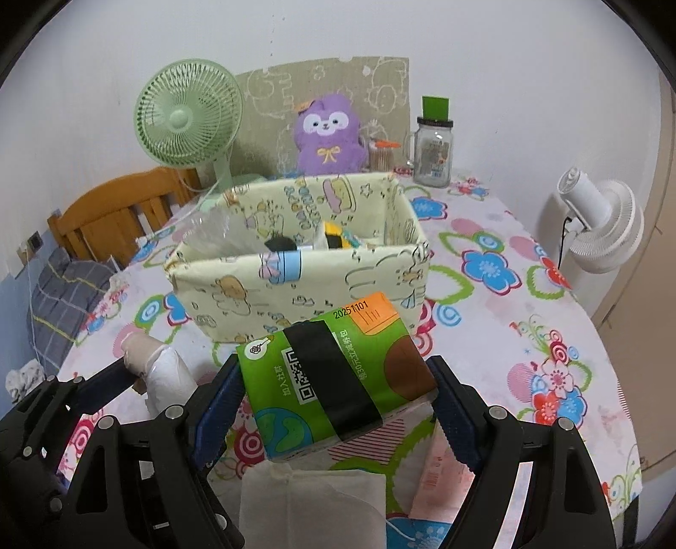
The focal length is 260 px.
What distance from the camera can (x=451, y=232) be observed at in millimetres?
350

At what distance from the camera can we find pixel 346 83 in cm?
47.4

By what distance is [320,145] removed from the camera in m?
0.464

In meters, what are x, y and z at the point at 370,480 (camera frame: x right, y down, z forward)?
(0.020, 0.121, 0.119)

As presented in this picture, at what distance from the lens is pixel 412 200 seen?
1.435 feet

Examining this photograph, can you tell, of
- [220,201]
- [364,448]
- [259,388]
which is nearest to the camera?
[259,388]

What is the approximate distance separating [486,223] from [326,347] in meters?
0.377

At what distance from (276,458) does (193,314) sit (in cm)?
16.0

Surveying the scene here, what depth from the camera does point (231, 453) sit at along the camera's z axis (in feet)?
0.493

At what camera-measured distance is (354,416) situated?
0.279 ft

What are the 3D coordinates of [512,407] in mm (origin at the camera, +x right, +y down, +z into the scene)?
(141, 104, 154)

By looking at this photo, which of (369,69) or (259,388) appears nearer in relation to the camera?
(259,388)

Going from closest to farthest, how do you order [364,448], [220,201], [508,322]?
1. [364,448]
2. [508,322]
3. [220,201]

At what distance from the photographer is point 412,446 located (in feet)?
0.488

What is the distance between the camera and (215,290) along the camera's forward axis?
0.175 meters

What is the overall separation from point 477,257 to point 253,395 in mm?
307

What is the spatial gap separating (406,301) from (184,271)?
16.1 cm

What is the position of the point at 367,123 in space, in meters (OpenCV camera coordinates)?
(0.068, -0.353, 0.534)

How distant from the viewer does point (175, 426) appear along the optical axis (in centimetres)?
5.9

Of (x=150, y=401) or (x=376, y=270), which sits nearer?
(x=150, y=401)

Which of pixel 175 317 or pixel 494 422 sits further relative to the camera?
pixel 175 317

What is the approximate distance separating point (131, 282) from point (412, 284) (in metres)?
0.421

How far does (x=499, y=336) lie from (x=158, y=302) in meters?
0.400
